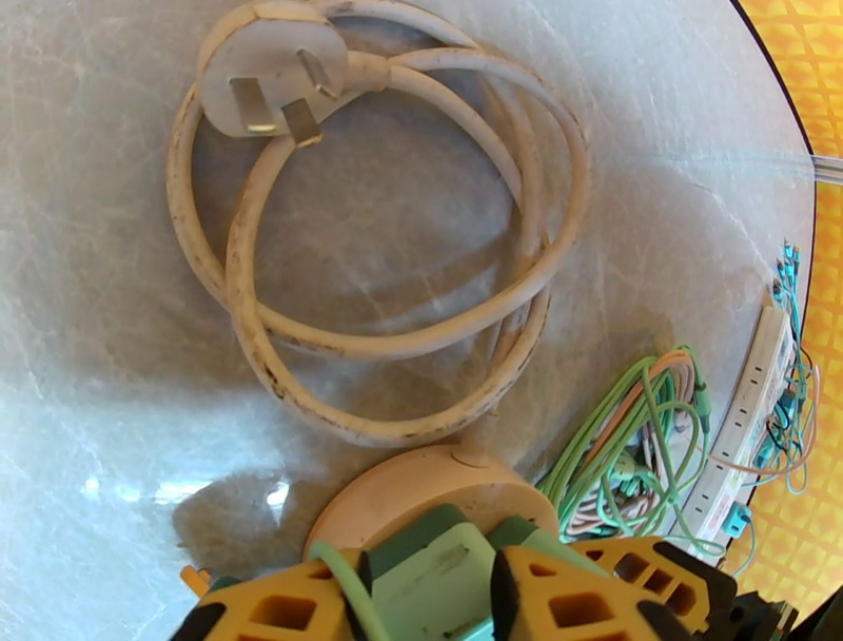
Estimate the position of the plug with respect to the gripper's fingertips: three numbers x, y, z in mm, camera axes x right, y down, z forward.
(0, 15, 16)
Identify the round socket and give its position relative to the camera as x, y, z in mm, using the axes x right, y down, z forward.
(0, 44, 130)
